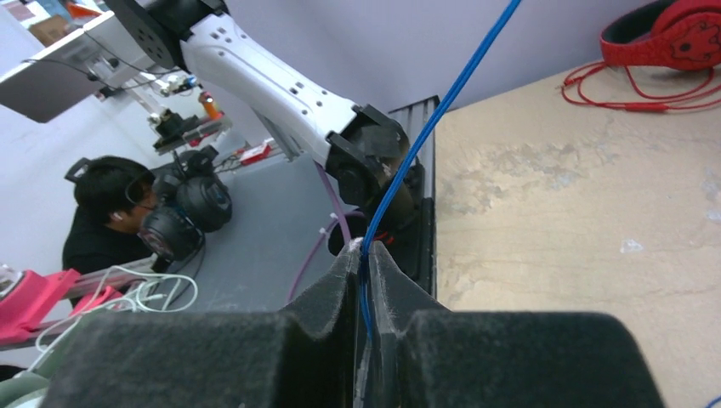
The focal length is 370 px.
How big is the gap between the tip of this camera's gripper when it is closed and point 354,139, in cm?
24.8

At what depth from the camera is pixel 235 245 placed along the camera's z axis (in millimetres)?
622

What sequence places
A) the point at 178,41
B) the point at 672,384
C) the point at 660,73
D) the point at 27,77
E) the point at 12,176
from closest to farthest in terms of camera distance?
1. the point at 672,384
2. the point at 178,41
3. the point at 660,73
4. the point at 27,77
5. the point at 12,176

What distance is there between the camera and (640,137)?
401mm

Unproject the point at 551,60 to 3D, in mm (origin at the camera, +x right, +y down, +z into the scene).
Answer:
(296, -241, 590)

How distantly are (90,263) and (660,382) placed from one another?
1.381 meters

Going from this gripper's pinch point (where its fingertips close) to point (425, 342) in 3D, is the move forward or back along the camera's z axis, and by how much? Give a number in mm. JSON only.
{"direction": "back", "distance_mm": 115}

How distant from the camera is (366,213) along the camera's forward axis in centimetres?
43.8

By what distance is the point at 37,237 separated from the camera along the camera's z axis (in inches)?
71.63

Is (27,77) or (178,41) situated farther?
(27,77)

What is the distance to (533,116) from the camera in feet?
1.679

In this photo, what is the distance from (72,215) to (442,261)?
2.328 metres

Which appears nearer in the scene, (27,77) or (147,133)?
(27,77)

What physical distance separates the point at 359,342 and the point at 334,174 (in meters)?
0.179

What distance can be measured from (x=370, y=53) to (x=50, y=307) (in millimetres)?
781

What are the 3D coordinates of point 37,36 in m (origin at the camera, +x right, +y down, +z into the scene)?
(-2.173, -1.148, 2.410)

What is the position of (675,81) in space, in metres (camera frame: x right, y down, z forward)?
(0.366, -0.153, 0.434)

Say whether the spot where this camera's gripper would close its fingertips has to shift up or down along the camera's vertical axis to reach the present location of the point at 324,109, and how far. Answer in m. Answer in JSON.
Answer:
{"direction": "up", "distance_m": 0.120}

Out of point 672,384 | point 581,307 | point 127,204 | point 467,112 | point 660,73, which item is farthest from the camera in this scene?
point 127,204

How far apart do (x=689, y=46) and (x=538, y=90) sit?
180 mm

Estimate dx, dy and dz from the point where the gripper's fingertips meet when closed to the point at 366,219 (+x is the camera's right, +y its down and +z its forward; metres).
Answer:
(0.000, -0.002, 0.342)

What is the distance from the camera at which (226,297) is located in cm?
53.3

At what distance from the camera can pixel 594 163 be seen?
0.406 m

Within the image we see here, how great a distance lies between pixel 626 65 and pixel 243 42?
0.465m

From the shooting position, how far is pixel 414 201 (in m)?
0.472

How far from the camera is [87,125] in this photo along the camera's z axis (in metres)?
2.338

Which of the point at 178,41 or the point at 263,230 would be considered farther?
the point at 263,230
